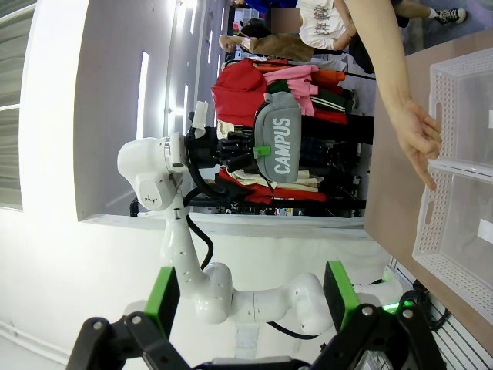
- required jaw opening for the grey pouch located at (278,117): 9.9 centimeters
